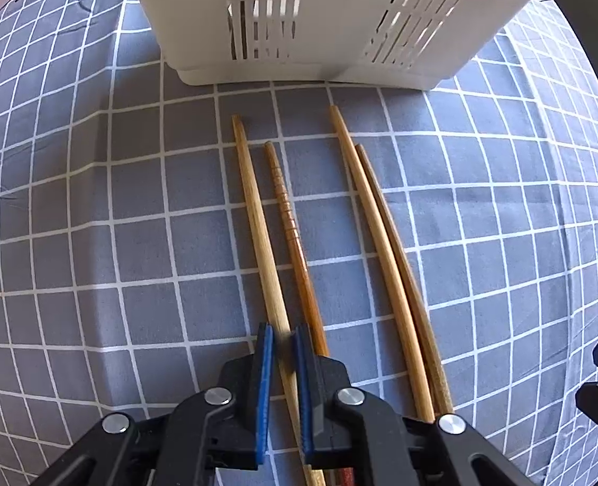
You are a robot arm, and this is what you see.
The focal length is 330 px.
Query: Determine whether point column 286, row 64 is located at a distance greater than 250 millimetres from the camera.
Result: No
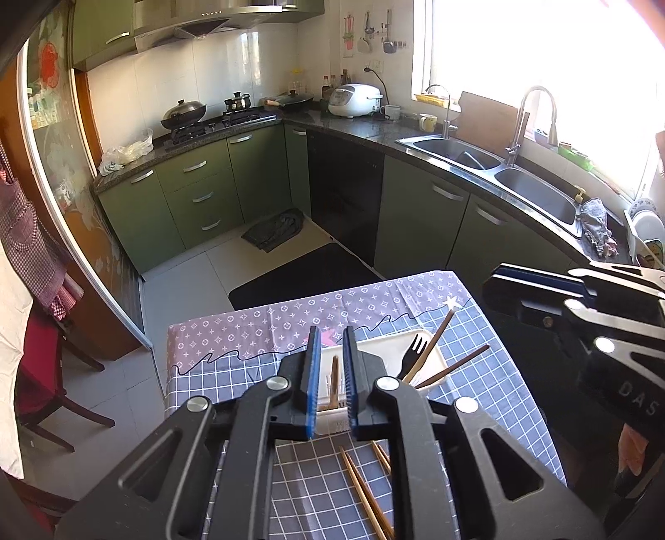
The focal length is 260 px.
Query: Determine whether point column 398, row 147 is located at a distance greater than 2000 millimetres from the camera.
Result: No
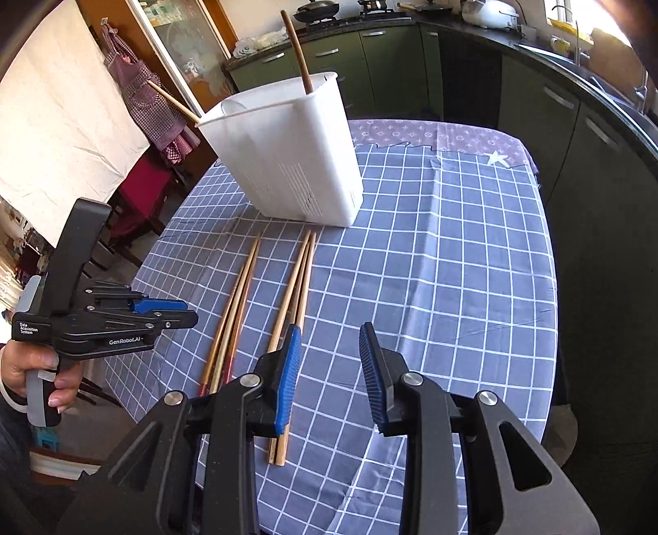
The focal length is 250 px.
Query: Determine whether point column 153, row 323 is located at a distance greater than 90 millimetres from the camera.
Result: Yes
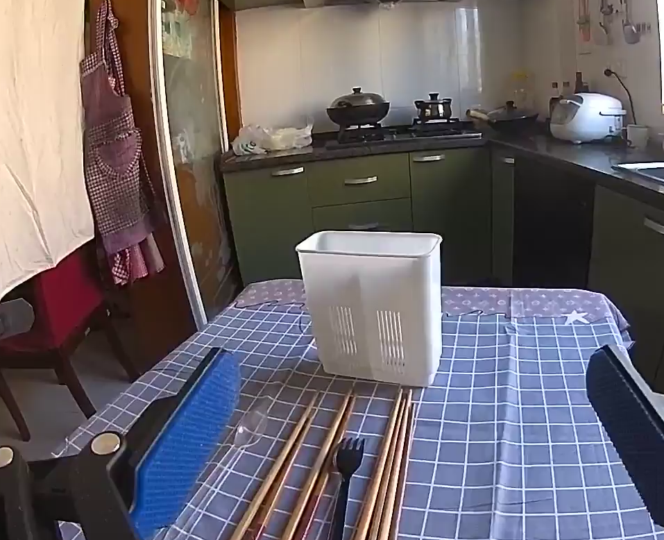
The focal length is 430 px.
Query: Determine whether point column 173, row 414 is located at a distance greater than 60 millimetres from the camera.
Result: Yes
